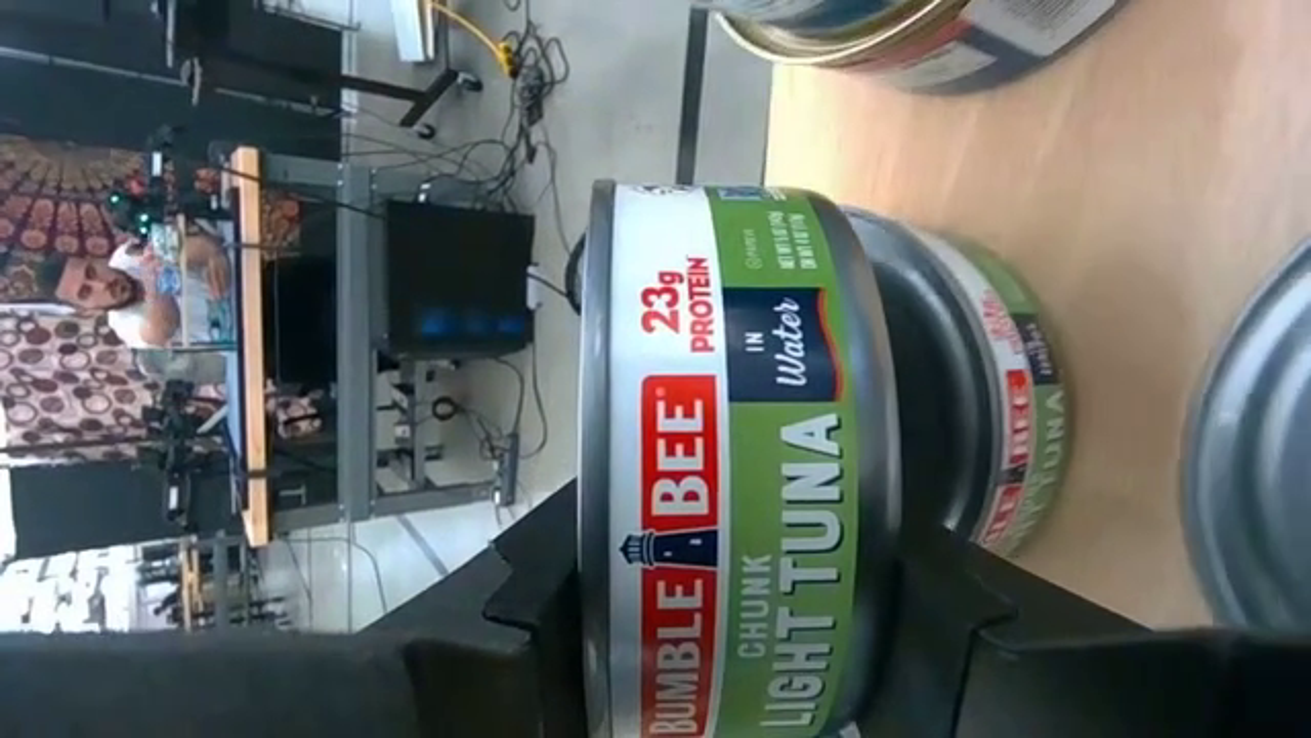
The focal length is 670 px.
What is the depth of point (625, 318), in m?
0.073
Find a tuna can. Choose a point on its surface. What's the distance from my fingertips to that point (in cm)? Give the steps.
Where the fingertips would meet: pixel (721, 492), depth ≈ 11.0 cm
Tuna can: pixel (740, 474), depth ≈ 7.0 cm
Forward = object depth - fingertip depth = 7.0 - 11.0 = -4.0 cm
Right of the fingertips ≈ -0.2 cm
Down from the fingertips ≈ -0.9 cm
Distance = √(forward² + right² + down²) = √((-4.0)² + (-0.2)² + (-0.9)²) = 4.1 cm
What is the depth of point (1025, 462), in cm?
11.0
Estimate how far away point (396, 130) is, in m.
2.971
